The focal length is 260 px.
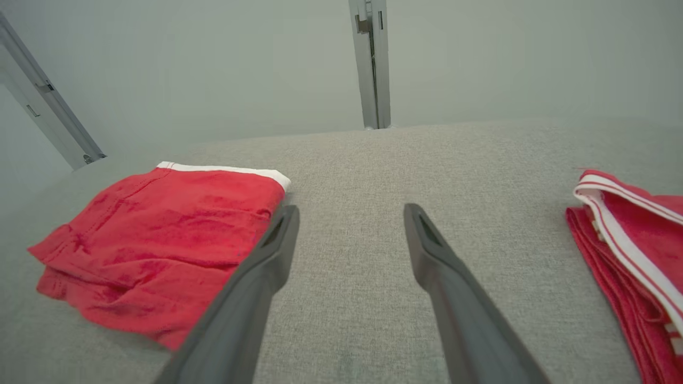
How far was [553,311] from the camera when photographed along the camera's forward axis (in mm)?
158

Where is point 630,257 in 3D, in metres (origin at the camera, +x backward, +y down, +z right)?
(-0.156, 0.042, 0.181)

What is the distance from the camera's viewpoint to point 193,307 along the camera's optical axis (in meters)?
0.16

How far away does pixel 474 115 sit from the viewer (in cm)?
64.5

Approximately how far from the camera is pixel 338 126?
0.73m

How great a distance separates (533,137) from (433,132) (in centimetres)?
12.3

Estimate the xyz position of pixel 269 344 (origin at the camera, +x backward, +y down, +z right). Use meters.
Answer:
(-0.172, 0.101, -0.047)

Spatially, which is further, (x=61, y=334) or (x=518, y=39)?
(x=518, y=39)

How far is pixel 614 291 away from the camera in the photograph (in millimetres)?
157

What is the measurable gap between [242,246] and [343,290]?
0.278ft

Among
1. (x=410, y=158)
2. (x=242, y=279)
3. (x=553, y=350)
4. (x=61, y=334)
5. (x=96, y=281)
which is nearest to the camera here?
(x=242, y=279)

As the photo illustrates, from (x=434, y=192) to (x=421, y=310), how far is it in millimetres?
122

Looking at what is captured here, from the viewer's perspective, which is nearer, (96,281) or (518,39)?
(96,281)

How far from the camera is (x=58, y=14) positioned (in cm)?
65.6

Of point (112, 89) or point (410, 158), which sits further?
point (112, 89)

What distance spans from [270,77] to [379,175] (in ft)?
1.73

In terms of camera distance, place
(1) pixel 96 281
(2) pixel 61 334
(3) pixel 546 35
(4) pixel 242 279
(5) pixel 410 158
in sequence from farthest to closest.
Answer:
(3) pixel 546 35 > (5) pixel 410 158 > (2) pixel 61 334 > (1) pixel 96 281 > (4) pixel 242 279

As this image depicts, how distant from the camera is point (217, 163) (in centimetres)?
38.7

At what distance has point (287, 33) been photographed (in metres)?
0.61

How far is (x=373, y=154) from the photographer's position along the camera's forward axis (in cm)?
34.0

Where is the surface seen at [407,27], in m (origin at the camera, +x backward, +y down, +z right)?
(-0.561, -0.353, 0.144)

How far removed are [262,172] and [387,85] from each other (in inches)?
19.05

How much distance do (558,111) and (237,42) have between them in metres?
0.79
